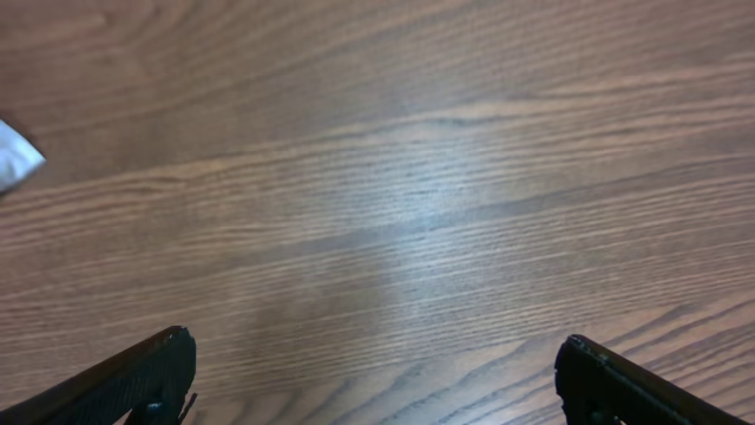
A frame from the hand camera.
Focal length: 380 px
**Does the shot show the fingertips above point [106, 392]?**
Yes.

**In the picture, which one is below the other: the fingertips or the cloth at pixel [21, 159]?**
In the picture, the fingertips are below the cloth at pixel [21, 159].

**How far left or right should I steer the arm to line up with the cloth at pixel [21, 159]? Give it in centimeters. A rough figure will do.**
Looks like 23 cm left.

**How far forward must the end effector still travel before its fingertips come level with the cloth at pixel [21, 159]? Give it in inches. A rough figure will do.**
Approximately 7 in.

